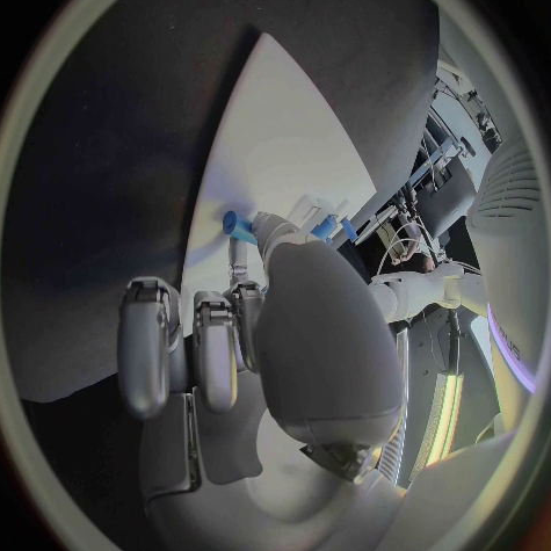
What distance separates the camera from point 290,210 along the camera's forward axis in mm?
160

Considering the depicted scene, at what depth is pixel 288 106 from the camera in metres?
0.07

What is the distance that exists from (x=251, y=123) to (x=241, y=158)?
0.058ft

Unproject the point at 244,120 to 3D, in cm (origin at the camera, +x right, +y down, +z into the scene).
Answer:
(-1.5, -6.0, 6.0)

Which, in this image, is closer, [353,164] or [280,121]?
[280,121]

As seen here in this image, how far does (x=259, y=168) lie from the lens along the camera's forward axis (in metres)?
0.09

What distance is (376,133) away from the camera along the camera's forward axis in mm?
130

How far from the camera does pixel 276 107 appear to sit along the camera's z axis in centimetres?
6.3

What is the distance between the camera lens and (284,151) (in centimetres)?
9.1

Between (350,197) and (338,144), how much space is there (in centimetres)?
14.2

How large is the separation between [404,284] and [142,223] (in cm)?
51.7

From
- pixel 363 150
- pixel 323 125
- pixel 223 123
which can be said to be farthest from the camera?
pixel 363 150

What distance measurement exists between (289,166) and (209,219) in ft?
0.22

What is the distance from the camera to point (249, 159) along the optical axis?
82 millimetres

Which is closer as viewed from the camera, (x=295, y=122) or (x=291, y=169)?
(x=295, y=122)

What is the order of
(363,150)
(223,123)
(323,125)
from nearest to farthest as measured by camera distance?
1. (223,123)
2. (323,125)
3. (363,150)

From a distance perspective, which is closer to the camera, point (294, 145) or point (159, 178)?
point (159, 178)

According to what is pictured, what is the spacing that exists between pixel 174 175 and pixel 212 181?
0.071 feet

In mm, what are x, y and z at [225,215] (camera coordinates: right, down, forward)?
(-36, -35, 107)

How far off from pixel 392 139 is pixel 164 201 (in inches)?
11.11

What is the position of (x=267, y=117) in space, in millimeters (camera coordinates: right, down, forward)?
(-4, -66, 66)

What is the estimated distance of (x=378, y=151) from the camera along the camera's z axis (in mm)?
165

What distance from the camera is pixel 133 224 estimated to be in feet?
0.22
